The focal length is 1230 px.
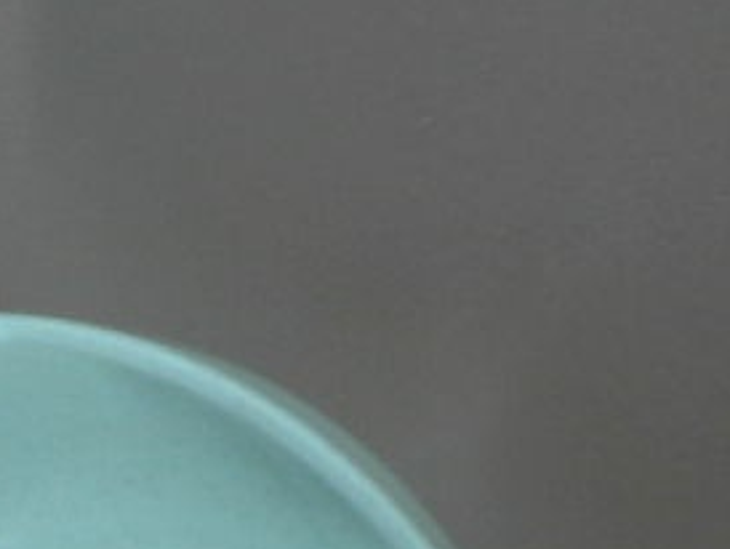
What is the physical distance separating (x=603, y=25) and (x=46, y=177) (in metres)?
0.162

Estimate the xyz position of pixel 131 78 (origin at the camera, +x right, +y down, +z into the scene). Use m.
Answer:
(-0.063, -0.054, 0.337)

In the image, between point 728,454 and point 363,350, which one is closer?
point 728,454

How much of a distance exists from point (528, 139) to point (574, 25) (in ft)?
0.098

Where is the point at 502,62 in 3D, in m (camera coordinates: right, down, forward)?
(0.034, -0.052, 0.298)

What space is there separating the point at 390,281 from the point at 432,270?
0.039 feet

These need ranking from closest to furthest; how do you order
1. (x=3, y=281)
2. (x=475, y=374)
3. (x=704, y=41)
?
(x=704, y=41), (x=475, y=374), (x=3, y=281)

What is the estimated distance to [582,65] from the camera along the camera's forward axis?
0.291 metres

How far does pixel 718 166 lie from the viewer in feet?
0.923

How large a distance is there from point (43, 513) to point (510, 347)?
129 millimetres

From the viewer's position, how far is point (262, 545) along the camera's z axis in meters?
0.212

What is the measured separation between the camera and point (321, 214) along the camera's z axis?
1.050 feet

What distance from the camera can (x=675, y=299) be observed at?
0.288 m

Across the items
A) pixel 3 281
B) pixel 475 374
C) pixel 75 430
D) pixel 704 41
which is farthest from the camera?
pixel 3 281

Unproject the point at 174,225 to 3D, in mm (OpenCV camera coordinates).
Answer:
(-51, -14, 336)

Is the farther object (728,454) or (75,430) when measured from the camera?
(728,454)

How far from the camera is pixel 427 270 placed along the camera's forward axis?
311 millimetres

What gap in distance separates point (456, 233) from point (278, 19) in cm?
7.3

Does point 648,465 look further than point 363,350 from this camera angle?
No

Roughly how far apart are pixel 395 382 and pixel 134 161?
3.71 inches

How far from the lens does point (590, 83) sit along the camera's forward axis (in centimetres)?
29.1

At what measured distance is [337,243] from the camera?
1.047ft

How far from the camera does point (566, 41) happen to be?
11.47 inches
